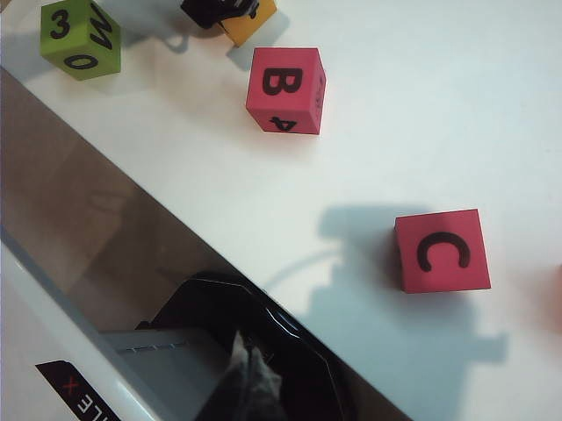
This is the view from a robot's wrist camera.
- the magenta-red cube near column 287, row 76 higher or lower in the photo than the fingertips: Higher.
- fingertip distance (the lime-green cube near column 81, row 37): 367 mm.
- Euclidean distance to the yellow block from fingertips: 329 mm.
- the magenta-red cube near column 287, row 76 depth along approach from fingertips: 250 mm.
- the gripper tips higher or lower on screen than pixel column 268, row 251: Lower.
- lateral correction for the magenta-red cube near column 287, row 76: Right 5 mm.
